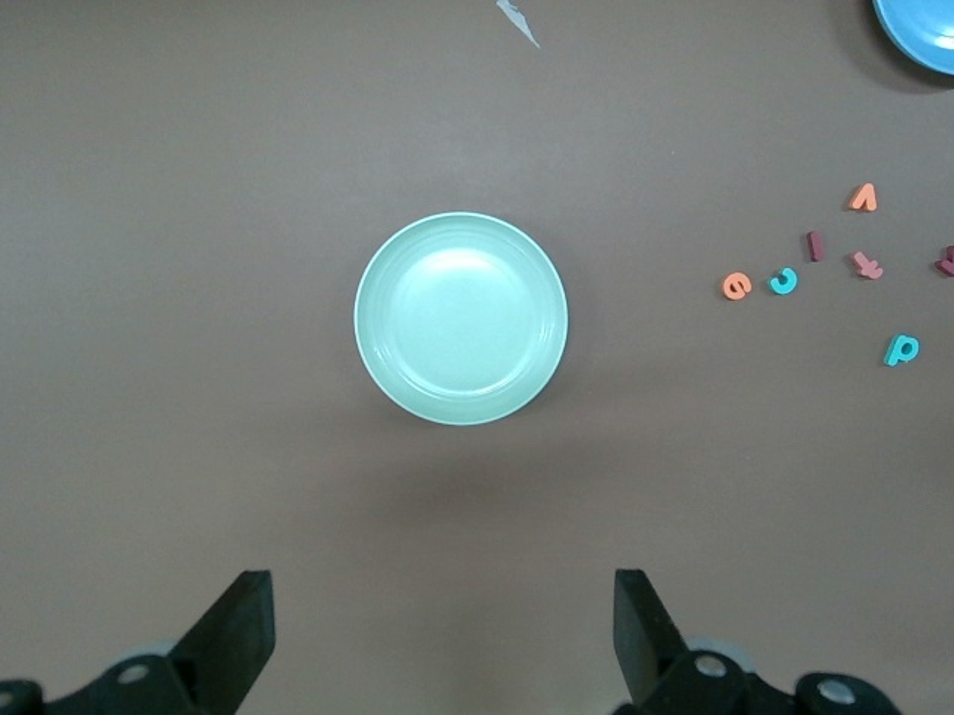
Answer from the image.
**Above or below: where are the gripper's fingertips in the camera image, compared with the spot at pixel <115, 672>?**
Above

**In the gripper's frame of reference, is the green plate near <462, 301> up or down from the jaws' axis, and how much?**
Up 8.7 centimeters

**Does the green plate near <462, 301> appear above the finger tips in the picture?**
Yes

